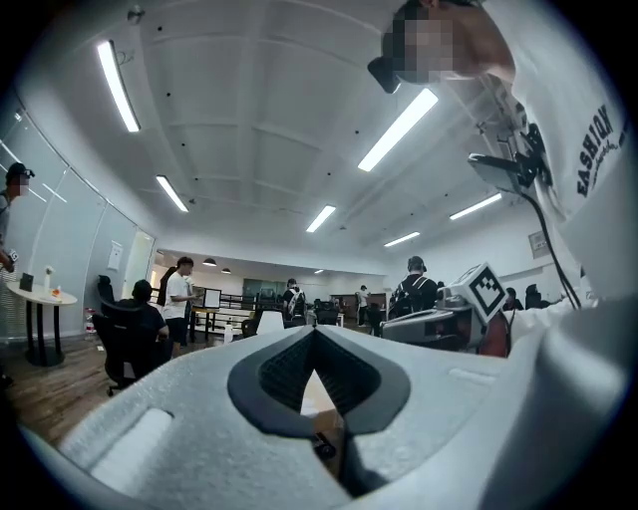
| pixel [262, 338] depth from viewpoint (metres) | 0.08 |
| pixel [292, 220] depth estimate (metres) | 4.66 |
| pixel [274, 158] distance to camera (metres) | 2.65 |
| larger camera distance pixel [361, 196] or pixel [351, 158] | pixel [361, 196] |
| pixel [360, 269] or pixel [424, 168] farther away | pixel [360, 269] |
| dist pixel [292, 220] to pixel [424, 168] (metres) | 3.72 |
